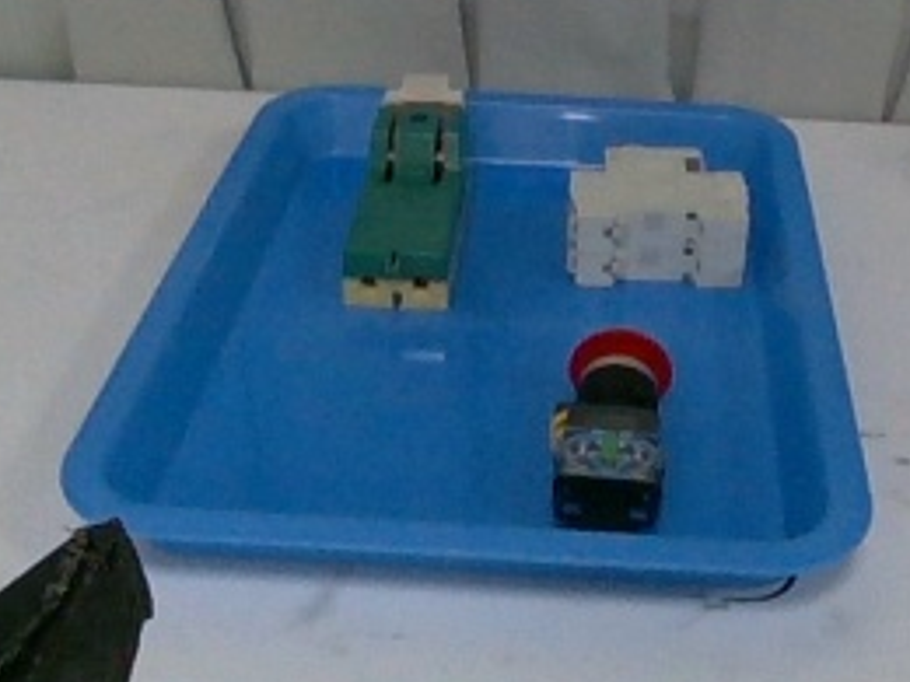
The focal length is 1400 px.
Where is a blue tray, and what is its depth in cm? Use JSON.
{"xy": [285, 438], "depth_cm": 51.7}
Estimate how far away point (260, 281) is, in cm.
60.4
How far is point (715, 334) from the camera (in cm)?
57.9
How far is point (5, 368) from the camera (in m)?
0.557
